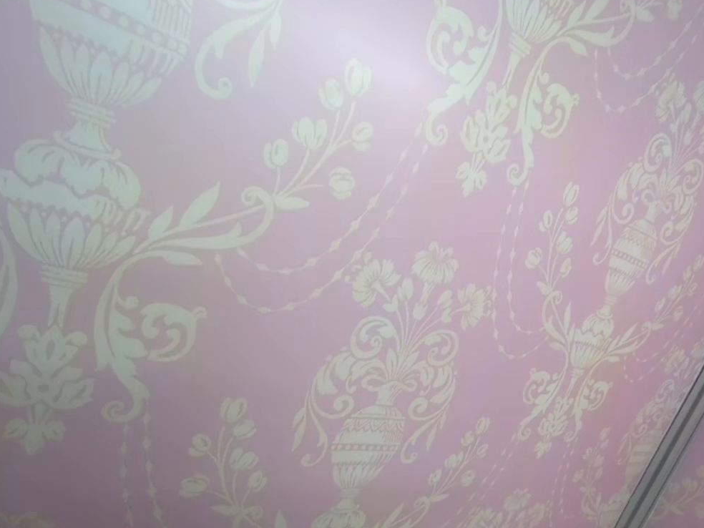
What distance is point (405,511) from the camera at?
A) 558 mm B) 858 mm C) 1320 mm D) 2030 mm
A)
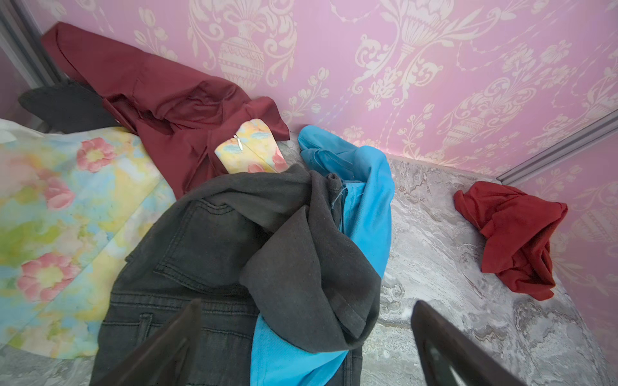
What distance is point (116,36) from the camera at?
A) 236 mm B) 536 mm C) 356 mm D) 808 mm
C)
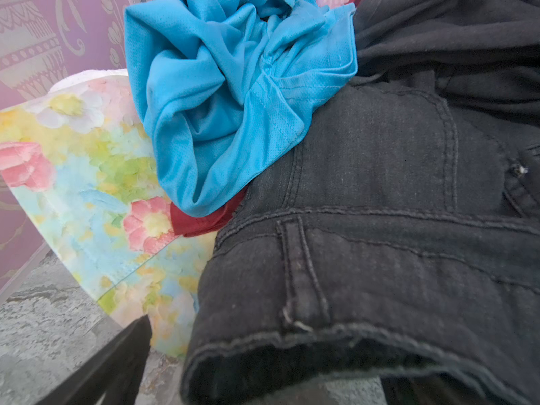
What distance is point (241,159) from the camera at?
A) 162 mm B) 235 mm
A)
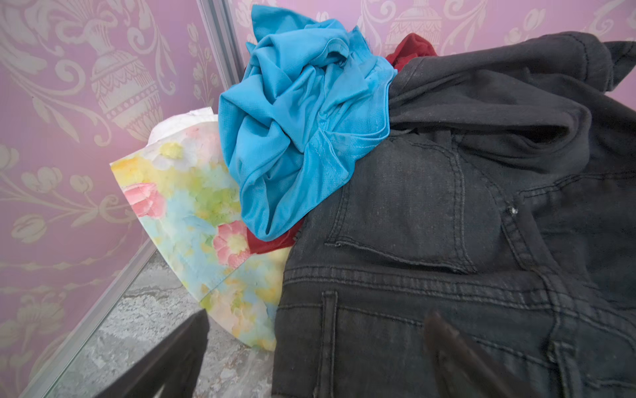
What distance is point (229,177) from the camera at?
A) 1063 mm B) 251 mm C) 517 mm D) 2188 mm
B)
